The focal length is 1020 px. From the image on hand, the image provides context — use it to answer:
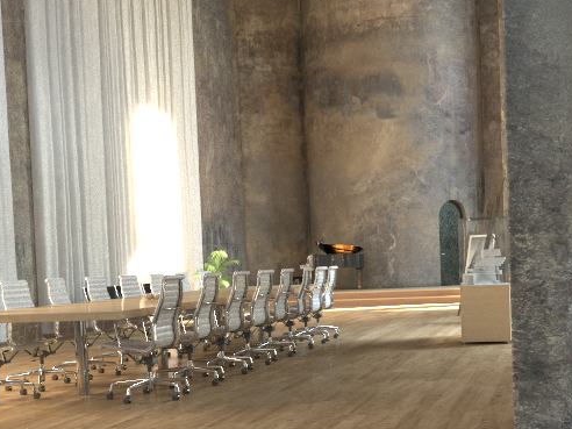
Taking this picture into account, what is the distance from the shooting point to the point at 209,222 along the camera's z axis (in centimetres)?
2557

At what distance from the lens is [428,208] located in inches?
1069

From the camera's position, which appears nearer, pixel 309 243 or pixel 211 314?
pixel 211 314

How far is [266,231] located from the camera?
2858 cm

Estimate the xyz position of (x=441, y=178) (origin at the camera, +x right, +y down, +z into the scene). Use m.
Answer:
(4.13, -0.94, 27.28)

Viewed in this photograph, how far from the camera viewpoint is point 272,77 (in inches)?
1141

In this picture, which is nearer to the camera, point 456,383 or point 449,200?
point 456,383

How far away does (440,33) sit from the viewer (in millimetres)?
27520

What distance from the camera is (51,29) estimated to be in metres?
17.9

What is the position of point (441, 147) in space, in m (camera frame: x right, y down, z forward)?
(4.12, -1.76, 27.34)

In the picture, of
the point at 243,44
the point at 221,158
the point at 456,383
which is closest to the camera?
the point at 456,383

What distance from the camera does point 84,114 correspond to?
18887 mm

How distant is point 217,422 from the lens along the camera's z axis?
6948 millimetres

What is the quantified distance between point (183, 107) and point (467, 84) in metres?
8.42

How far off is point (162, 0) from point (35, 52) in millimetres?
6111

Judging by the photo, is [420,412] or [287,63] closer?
[420,412]

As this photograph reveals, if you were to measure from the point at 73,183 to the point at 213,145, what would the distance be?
8353mm

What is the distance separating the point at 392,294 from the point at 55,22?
35.4 ft

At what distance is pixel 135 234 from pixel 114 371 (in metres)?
9.81

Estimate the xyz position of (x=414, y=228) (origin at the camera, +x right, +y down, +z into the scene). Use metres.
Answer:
(3.40, 0.38, 27.07)

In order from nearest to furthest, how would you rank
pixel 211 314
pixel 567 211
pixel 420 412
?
pixel 567 211 → pixel 420 412 → pixel 211 314

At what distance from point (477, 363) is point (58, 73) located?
10.5m

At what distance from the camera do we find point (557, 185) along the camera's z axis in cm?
561
